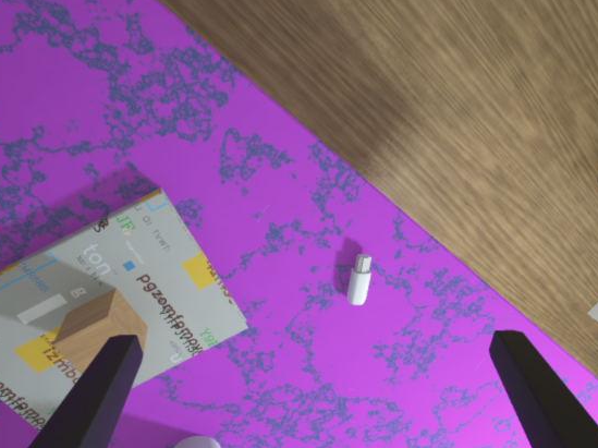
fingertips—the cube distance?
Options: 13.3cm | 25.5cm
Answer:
25.5cm
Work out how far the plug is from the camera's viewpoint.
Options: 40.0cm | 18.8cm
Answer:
40.0cm
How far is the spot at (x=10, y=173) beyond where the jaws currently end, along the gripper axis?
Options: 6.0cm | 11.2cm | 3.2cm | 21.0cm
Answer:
21.0cm
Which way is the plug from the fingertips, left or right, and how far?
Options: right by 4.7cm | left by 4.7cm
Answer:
right by 4.7cm
